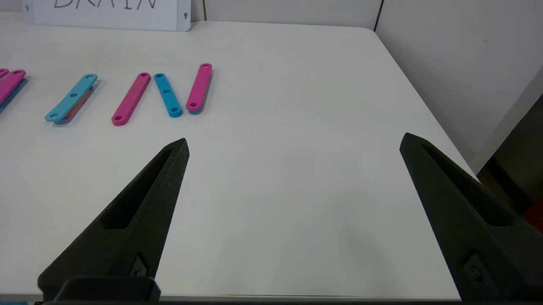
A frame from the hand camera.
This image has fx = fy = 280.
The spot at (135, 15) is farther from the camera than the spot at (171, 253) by 35 cm.
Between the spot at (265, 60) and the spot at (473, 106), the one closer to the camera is the spot at (473, 106).
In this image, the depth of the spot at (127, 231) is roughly 8 cm.
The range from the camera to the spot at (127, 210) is 9 cm.
